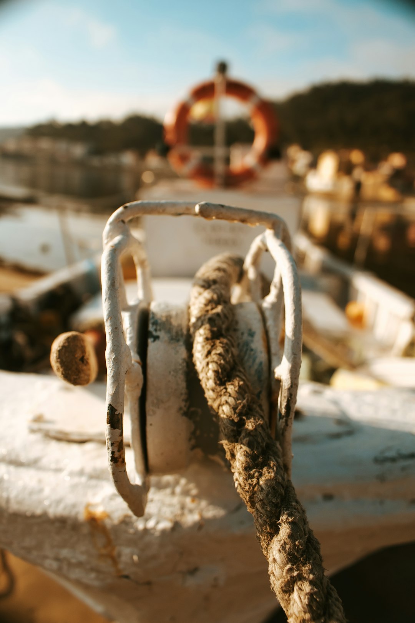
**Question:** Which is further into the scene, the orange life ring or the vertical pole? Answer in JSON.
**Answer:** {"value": "orange life ring"}

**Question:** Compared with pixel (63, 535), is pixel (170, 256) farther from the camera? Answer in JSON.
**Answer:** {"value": true}

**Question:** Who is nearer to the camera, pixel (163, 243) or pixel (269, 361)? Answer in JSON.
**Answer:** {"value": "pixel (269, 361)"}

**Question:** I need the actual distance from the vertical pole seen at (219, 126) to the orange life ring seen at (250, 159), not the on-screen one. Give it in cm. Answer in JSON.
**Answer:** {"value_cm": 49}

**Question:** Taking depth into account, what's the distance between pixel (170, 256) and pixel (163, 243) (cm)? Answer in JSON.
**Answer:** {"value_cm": 9}

